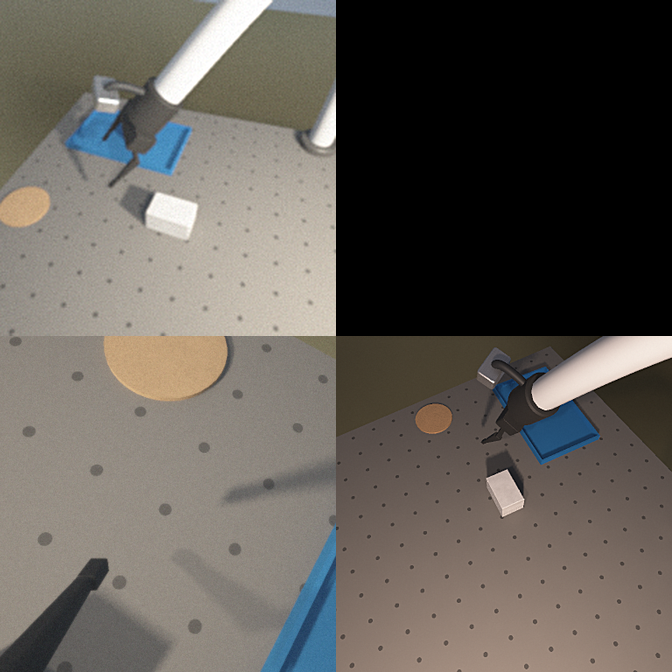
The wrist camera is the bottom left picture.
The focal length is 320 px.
Q1. what correction lines the end effector up with the coaster? horizontal and vertical
[cm]
A1. 4.4 cm left / 10.9 cm up

Q2. How far must you still advance to be level with the coaster? [cm]
A2. 13.2 cm

